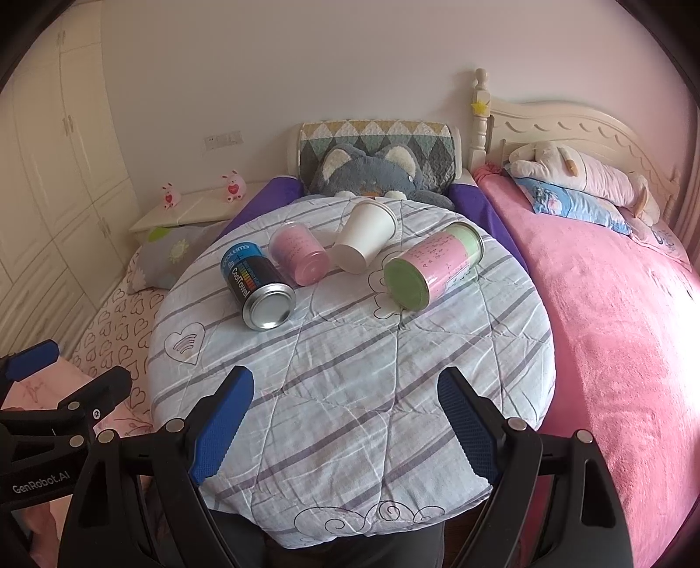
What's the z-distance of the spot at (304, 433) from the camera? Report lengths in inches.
8.5 inches
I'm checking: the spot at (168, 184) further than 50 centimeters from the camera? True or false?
true
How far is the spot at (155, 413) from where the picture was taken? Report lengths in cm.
23.7 centimeters
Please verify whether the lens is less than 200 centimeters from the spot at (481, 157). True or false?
true
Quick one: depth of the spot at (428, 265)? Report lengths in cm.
27.6 centimeters
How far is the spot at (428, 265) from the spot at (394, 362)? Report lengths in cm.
10.8 centimeters
